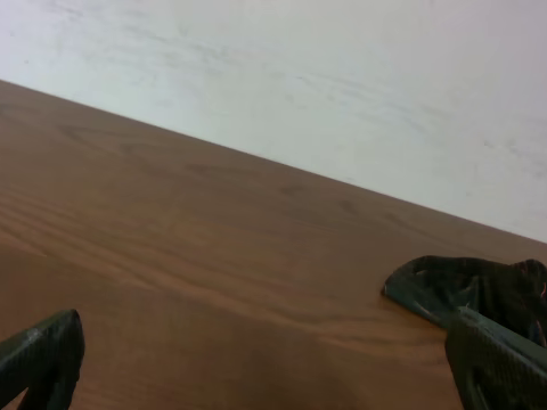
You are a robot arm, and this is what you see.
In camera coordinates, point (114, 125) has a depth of 57.3 centimetres.
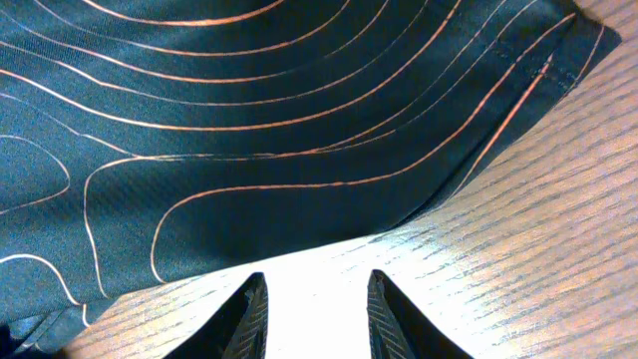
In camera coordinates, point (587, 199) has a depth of 10.5 centimetres.
